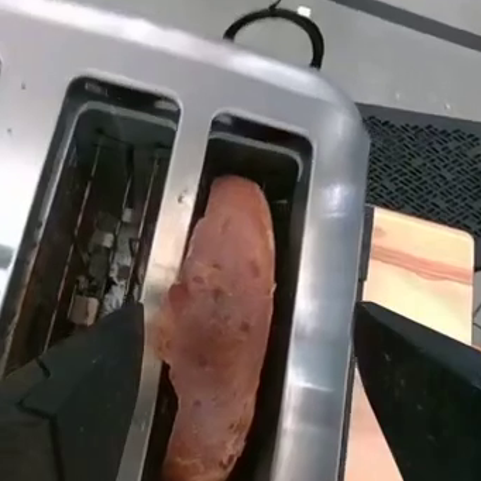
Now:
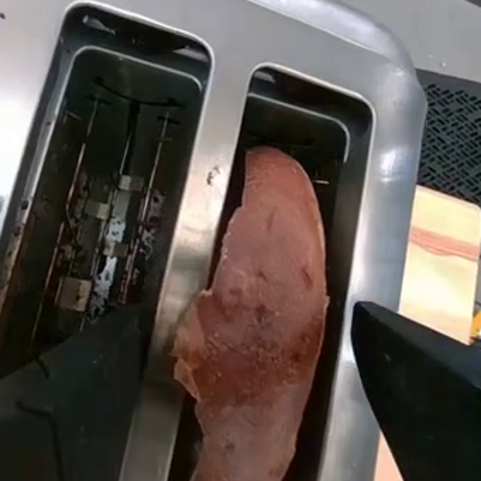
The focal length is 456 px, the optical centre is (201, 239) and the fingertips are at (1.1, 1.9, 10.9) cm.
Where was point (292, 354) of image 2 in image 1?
[242, 325]
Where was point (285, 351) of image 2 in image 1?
[237, 323]
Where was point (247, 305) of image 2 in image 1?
[206, 289]
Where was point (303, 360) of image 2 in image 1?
[253, 330]
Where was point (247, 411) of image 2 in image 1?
[209, 372]
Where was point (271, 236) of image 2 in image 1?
[225, 237]
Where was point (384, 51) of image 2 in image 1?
[322, 95]
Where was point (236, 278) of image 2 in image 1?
[198, 269]
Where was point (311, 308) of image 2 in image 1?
[258, 290]
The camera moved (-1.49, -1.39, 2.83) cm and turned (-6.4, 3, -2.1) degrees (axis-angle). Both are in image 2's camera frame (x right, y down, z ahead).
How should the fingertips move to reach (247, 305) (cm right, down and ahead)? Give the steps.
In image 1: (206, 289)
Lens distortion: small
Corrected for the turn = (206, 289) rotated by (6.4, -3, 2.1) degrees = (181, 238)
Parallax in y = 238 - 305 = -67 px
Pixels from centre = 238 - 239 = -1 px
Depth = (focal length * move down - pixels from centre * move ahead) / parallax = (456 * (-1.39) - (-1) * 2.83) / (-67) = (-633.84 - (-2.83)) / (-67) = -631.01 / (-67) = 9.4 cm
Right of the camera = (x - centre x) * depth / focal length = (247 - 201) * 9.4 / 456 = 0.9 cm
Down from the camera = (y - centre y) * depth / focal length = (305 - 239) * 9.4 / 456 = 1.4 cm
Offset = (right, down, depth) - fingertips = (0.9, 1.4, 9.4) - (1.1, 1.9, 10.9) = (-0.2, -0.5, -1.5) cm
Between the fingers? yes
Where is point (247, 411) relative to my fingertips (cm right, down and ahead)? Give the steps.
In image 1: (209, 372)
Lens distortion: small
Corrected for the turn = (209, 372) rotated by (6.4, -3, 2.1) degrees = (181, 318)
Parallax in y = 318 - 411 = -93 px
Pixels from centre = 318 - 239 = 79 px
Depth = (focal length * move down - pixels from centre * move ahead) / parallax = (456 * (-1.39) - 79 * 2.83) / (-93) = (-633.84 - 223.57) / (-93) = -857.41 / (-93) = 9.2 cm
Right of the camera = (x - centre x) * depth / focal length = (247 - 201) * 9.2 / 456 = 0.9 cm
Down from the camera = (y - centre y) * depth / focal length = (411 - 239) * 9.2 / 456 = 3.5 cm
Offset = (right, down, depth) - fingertips = (0.9, 3.5, 9.2) - (1.1, 1.9, 10.9) = (-0.2, 1.6, -1.7) cm
Between the fingers? yes
